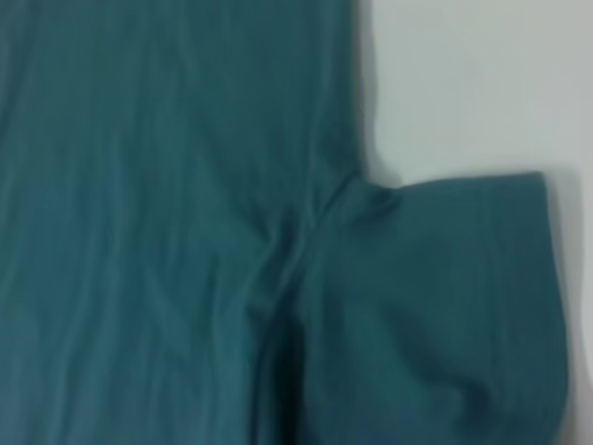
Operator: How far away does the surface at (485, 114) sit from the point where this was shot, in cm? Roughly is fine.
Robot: Depth: 29 centimetres.
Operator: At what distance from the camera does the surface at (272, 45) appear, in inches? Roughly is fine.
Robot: Close to 14 inches.
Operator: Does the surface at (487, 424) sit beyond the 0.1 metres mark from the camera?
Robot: Yes.
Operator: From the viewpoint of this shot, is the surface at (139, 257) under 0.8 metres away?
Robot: Yes.
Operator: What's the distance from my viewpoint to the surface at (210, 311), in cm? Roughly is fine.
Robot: Its depth is about 33 centimetres.
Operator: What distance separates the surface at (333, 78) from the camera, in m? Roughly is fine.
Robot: Estimated at 0.33 metres.
